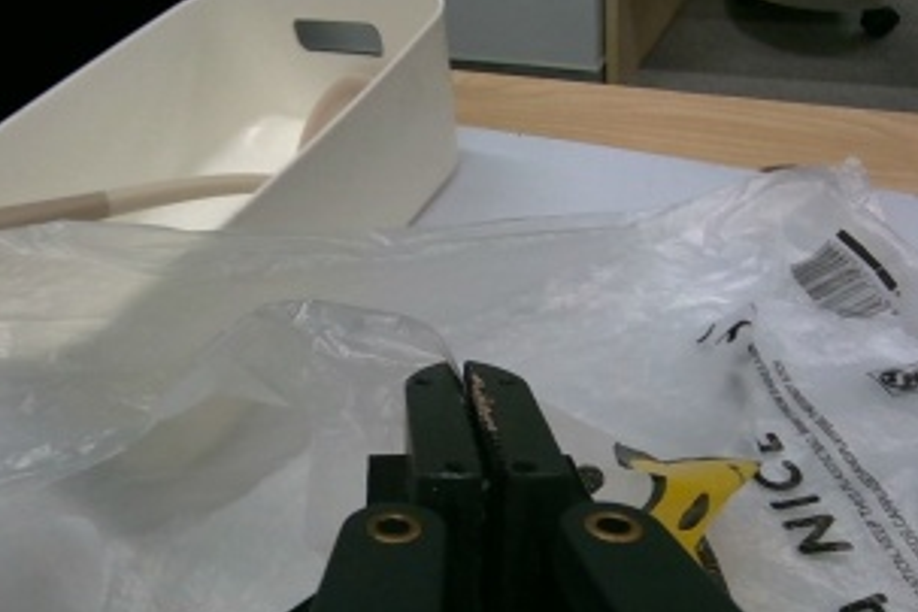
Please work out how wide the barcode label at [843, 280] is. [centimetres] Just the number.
3
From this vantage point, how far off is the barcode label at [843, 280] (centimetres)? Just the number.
26
